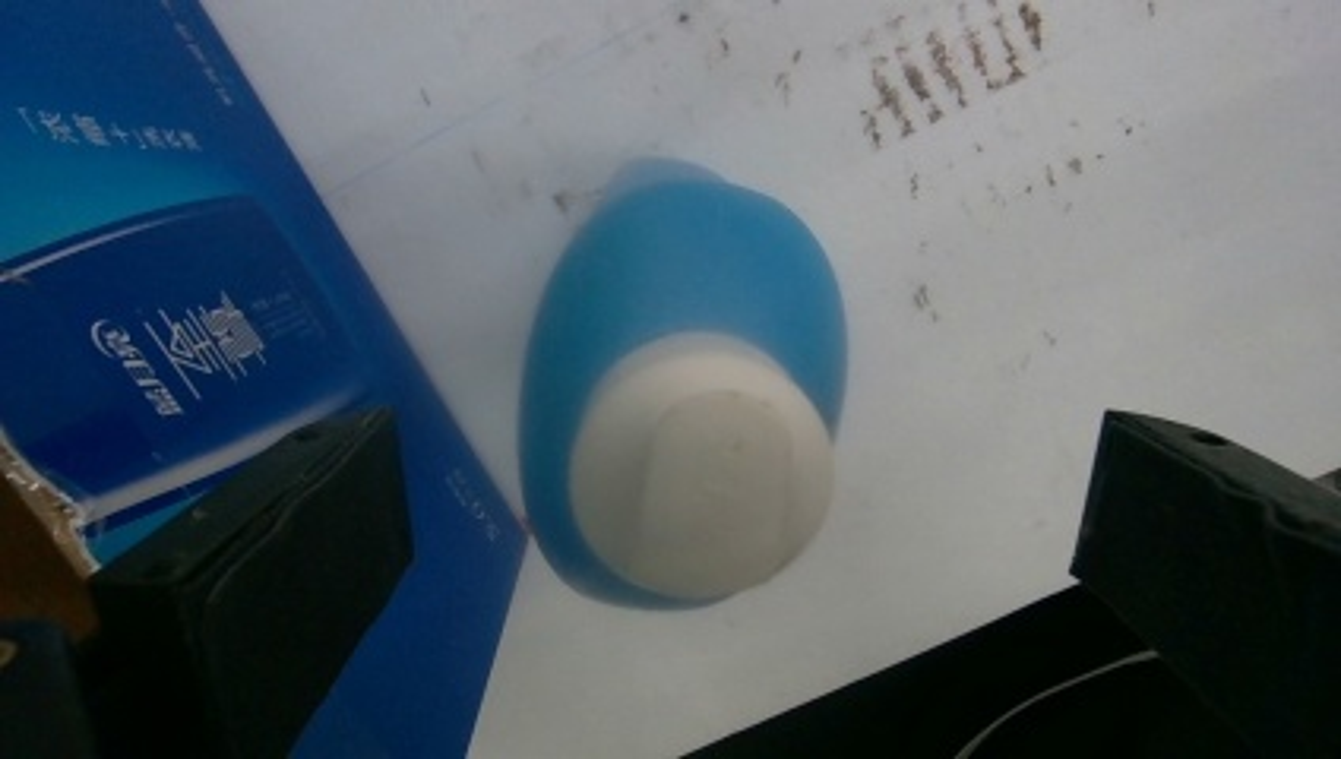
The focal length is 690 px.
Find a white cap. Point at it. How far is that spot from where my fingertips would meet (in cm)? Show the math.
Where the fingertips would meet: pixel (729, 425), depth ≈ 11.4 cm
White cap: pixel (700, 466), depth ≈ 7.4 cm
Ahead = object depth − fingertip depth = 7.4 − 11.4 = -4.0 cm
Right of the fingertips ≈ -0.6 cm
Down from the fingertips ≈ 0.2 cm
Straight-line distance = √(ahead² + right² + down²) = √((-4.0)² + (-0.6)² + 0.2²) = 4.0 cm
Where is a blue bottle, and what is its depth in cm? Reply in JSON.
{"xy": [687, 352], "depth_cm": 8.3}
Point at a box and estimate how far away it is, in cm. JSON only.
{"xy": [197, 327], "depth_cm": 15.3}
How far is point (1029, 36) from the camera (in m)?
0.245
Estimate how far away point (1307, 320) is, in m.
0.286
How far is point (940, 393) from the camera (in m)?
0.285
